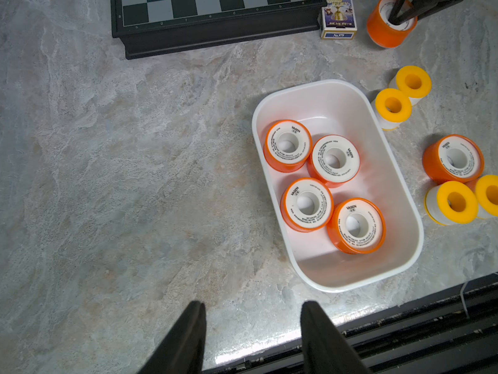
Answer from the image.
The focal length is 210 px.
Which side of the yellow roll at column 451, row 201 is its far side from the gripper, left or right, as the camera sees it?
Right
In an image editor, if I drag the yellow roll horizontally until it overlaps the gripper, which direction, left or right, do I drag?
Left
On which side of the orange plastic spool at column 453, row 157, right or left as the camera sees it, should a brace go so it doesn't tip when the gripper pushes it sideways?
Right
